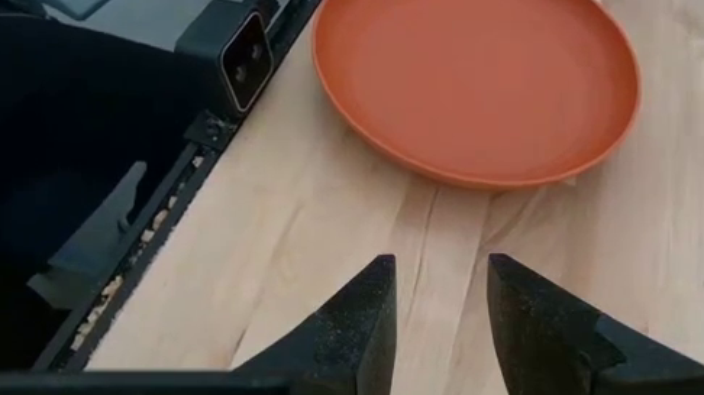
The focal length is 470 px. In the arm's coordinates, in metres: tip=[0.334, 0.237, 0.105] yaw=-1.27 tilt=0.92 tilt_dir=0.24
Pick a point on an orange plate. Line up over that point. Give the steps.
Orange plate: at (477, 58)
Going straight down, the gripper lands at: (405, 371)
Error right in the image ≈ 0.044 m
Error up in the image ≈ 0.189 m
Image right, in the arm's axes = (cos(yaw), sin(yaw)) = (cos(-1.27), sin(-1.27)) = (0.296, -0.955)
Image up, in the arm's axes = (-sin(yaw), cos(yaw)) = (0.955, 0.296)
Move = error right * image right + error up * image up = 0.044 * (0.296, -0.955) + 0.189 * (0.955, 0.296) = (0.194, 0.014) m
Target = tip + move = (0.334, 0.237) + (0.194, 0.014) = (0.528, 0.251) m
Length of the move = sqrt(0.194^2 + 0.014^2) = 0.195 m
Lined up already (within 0.02 m)? 0.195 >= 0.02, so no
